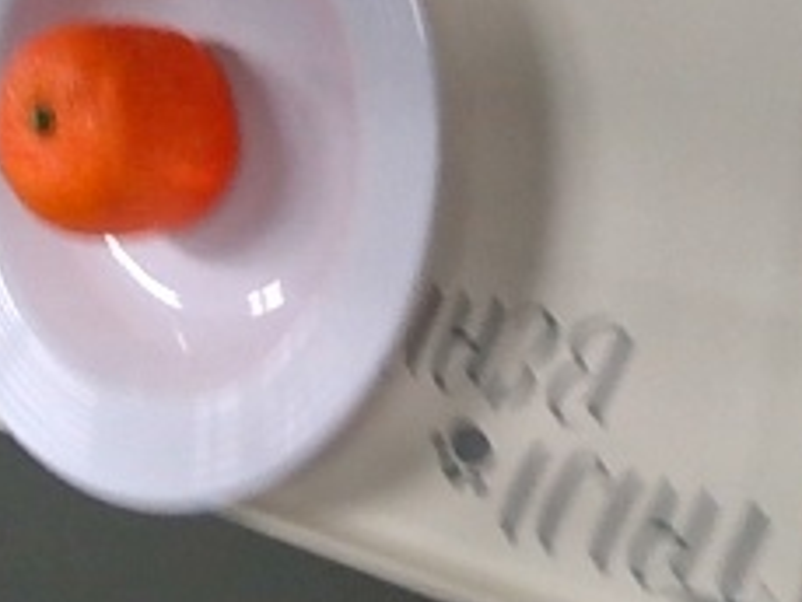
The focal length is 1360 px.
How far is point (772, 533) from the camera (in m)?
0.34
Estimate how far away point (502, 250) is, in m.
0.38
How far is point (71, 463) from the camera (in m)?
0.43
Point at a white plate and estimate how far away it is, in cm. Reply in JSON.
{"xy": [169, 369], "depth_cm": 43.2}
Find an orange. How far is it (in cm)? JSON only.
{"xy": [117, 113], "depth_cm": 38.6}
